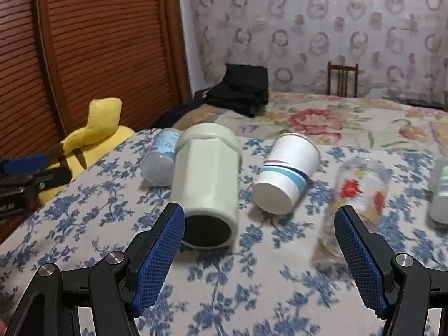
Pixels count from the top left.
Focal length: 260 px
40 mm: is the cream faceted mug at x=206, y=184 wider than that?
Yep.
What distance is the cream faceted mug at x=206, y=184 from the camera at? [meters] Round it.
0.24 m.
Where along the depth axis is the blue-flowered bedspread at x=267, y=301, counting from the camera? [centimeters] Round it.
19 cm.
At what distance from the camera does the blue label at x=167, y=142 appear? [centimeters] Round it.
36 cm.
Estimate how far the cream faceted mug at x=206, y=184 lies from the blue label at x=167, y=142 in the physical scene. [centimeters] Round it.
15 cm.
